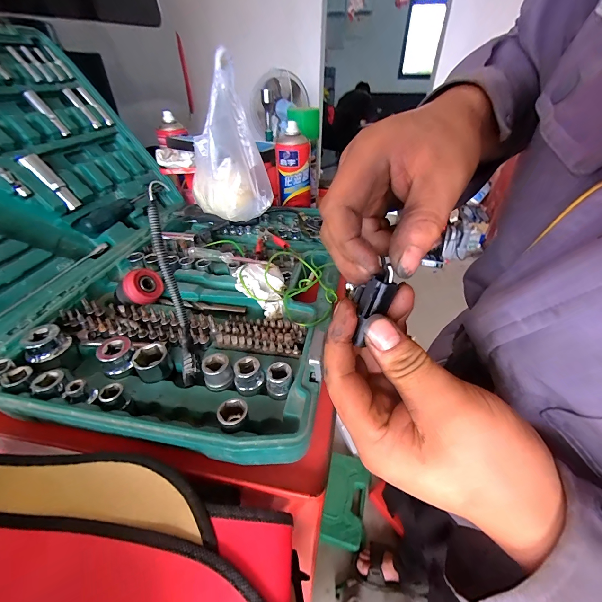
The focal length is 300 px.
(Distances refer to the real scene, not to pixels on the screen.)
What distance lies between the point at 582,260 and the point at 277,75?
2.627 m

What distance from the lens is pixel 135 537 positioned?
186 mm

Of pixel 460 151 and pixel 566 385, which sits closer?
pixel 566 385

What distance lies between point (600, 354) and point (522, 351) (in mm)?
31

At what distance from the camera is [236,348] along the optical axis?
0.309 metres

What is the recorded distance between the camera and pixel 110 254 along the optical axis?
0.435 meters

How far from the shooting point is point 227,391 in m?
0.278

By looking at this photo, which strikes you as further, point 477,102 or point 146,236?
point 146,236

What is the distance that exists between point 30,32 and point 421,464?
730mm

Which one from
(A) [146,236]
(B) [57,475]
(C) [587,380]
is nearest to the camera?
(C) [587,380]

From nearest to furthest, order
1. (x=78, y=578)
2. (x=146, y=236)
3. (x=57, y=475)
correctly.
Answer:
(x=78, y=578)
(x=57, y=475)
(x=146, y=236)

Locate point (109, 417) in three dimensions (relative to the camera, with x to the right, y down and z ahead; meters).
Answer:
(-0.151, 0.092, 0.234)

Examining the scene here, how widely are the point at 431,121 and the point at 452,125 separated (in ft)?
0.043

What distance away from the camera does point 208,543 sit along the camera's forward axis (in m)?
0.192

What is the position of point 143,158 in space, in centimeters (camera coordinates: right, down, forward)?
(-30.5, -27.5, 57.4)

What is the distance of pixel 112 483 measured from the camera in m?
0.206

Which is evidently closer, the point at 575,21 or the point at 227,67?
the point at 575,21

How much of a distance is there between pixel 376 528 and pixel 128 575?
1091mm

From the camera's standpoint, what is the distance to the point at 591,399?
0.436ft

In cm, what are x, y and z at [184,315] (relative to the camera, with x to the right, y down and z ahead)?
(-13.9, 1.8, 35.7)

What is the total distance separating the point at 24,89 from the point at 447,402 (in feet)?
2.120

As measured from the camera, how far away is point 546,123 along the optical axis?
17.6cm

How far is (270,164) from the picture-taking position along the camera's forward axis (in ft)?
1.879
